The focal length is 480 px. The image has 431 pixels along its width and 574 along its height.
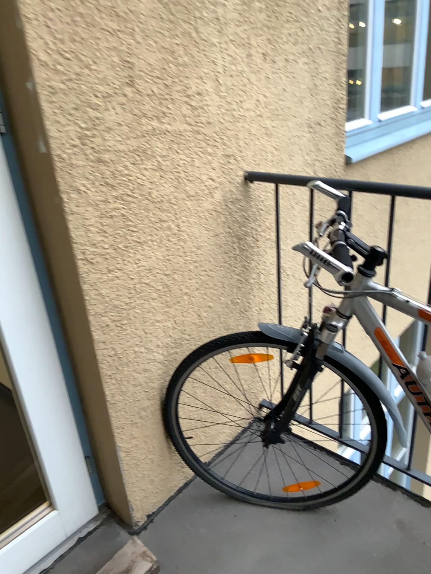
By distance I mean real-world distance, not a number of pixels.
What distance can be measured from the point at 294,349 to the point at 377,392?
0.26 metres

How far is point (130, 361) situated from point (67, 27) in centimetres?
88

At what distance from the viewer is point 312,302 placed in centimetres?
197

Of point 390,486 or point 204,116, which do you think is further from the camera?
point 390,486

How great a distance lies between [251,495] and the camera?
1.62 meters

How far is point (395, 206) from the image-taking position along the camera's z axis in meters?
2.47

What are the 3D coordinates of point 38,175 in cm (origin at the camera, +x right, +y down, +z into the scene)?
(-44, -26, 118)

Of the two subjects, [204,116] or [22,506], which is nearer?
[204,116]

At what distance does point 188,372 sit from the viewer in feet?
4.76

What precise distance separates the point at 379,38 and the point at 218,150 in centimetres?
159

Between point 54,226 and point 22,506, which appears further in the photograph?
point 22,506

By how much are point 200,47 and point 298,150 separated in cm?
62

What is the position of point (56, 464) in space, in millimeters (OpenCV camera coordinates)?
(-487, 564, 1465)

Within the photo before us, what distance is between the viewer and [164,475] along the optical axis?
65.0 inches

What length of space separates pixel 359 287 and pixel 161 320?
2.04 ft

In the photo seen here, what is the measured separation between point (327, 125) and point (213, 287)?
0.86 metres

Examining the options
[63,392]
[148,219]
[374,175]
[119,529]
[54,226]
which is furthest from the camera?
[374,175]

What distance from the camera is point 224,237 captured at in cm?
161

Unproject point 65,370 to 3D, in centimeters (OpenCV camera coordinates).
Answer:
(-45, 27, 144)

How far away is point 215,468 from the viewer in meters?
1.75

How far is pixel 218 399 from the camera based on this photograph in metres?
1.79

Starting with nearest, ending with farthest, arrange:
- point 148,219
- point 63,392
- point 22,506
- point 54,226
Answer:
1. point 54,226
2. point 148,219
3. point 63,392
4. point 22,506

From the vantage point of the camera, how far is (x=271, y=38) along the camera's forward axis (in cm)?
156
